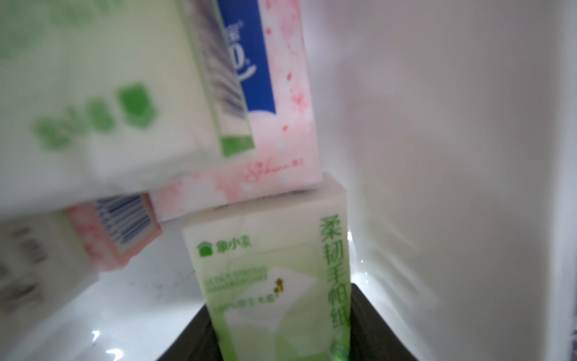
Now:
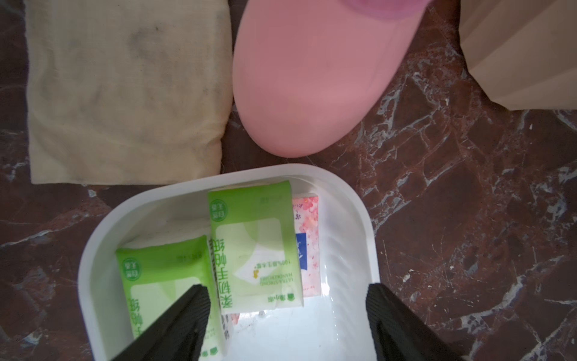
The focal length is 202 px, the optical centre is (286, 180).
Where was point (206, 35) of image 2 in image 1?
out of view
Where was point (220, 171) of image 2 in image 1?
out of view
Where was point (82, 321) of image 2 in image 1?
out of view
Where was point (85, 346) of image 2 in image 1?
out of view
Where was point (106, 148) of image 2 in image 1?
out of view
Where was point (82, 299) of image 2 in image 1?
out of view
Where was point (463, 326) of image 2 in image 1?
out of view
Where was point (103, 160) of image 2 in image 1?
out of view
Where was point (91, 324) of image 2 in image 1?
out of view
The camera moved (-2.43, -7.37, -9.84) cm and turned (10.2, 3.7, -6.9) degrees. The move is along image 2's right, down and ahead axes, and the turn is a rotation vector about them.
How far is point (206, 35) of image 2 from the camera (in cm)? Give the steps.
In image 1: out of view, so can't triangulate
Estimated depth: about 15.3 cm
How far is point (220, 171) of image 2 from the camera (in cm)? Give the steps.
In image 1: out of view, so can't triangulate
Estimated depth: about 17.1 cm
